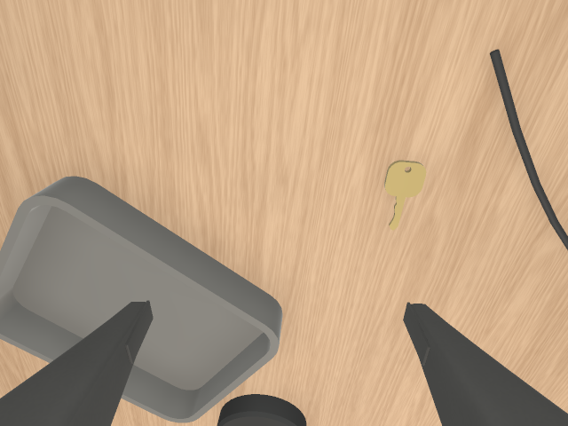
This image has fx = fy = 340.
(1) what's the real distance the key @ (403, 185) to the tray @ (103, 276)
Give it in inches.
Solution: Estimated: 9.2 inches.
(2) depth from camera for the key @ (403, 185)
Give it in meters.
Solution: Depth: 0.213 meters.
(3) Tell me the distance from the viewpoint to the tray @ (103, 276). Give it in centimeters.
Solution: Roughly 27.1 centimeters.
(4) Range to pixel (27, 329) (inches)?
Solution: That's 11.3 inches.
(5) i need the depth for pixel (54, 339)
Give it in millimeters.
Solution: Looks like 295 millimeters.
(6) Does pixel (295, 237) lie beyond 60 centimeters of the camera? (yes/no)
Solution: No.
